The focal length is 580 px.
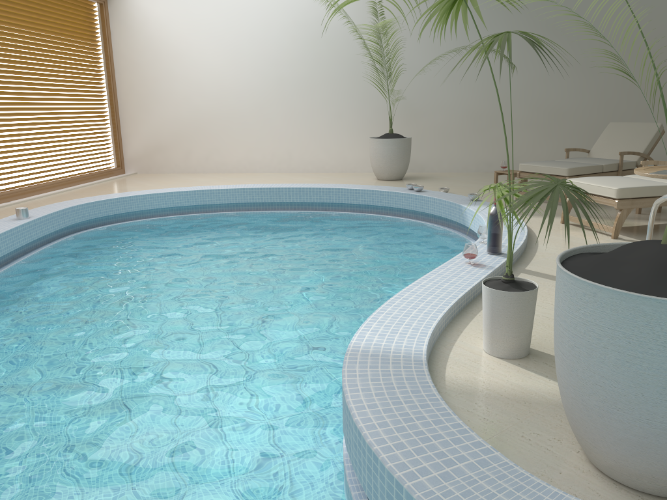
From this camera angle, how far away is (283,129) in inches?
394

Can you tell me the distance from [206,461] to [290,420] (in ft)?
1.43

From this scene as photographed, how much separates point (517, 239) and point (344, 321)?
1.67 metres

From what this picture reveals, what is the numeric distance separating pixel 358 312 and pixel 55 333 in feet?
6.50

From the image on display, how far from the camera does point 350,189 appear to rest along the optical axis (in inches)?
299

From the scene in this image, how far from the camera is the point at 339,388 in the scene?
2.91m

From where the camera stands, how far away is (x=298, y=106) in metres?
9.89

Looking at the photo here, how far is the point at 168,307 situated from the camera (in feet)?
13.6

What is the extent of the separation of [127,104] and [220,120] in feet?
5.62

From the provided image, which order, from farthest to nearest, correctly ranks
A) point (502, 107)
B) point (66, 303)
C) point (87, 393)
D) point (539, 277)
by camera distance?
1. point (502, 107)
2. point (66, 303)
3. point (539, 277)
4. point (87, 393)

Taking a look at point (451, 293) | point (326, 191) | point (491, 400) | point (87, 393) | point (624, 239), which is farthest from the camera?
point (326, 191)

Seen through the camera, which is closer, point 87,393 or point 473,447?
point 473,447

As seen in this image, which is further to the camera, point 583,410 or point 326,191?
point 326,191

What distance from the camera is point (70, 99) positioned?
30.3ft

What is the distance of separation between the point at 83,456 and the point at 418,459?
1.45m

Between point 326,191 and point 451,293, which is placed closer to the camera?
point 451,293

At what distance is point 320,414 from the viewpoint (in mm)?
2674

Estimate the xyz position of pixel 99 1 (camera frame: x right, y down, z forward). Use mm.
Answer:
(-3897, -4147, 9641)

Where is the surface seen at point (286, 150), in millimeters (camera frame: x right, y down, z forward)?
(-826, -1737, 10100)

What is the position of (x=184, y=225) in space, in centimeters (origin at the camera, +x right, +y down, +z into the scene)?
(-182, -30, 707)

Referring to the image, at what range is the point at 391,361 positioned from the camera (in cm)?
243

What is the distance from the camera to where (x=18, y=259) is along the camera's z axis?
219 inches

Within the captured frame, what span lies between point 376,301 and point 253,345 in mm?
1095
